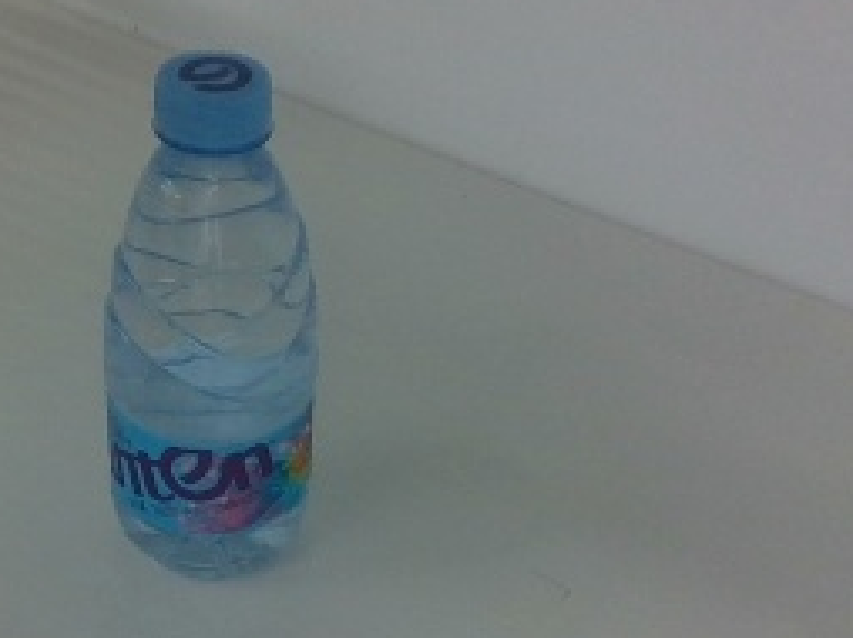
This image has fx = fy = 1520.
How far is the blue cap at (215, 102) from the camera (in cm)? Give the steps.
Real size ≈ 3.0 cm
Edges: (156, 102), (270, 102)
Size in pixels = 270 - 156 = 114 px
Depth = focal length × real size / size in pixels = 1520 × 3.0 / 114 = 40.0 cm
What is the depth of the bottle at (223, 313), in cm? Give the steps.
Real size ≈ 6.1 cm
Edges: (105, 313), (313, 313)
Size in pixels = 313 - 105 = 208 px
Depth = focal length × real size / size in pixels = 1520 × 6.1 / 208 = 44.6 cm
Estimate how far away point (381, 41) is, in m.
0.711
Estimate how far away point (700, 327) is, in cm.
61.4
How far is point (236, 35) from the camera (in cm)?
76.7
